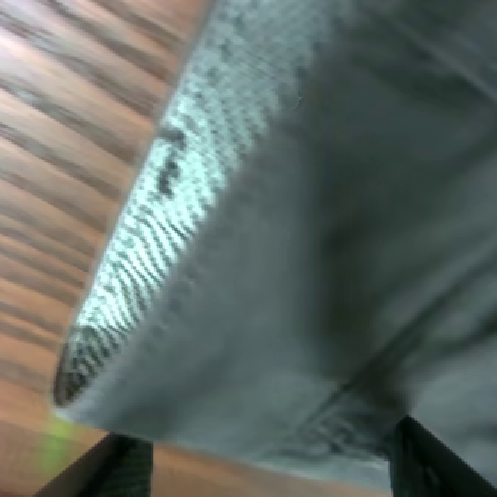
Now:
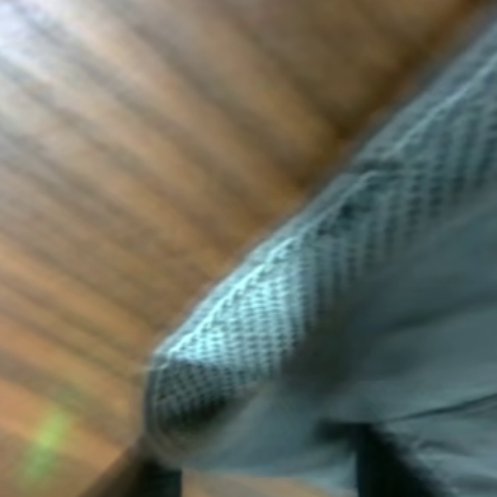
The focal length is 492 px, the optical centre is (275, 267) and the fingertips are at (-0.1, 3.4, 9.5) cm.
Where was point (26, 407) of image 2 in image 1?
[22, 398]
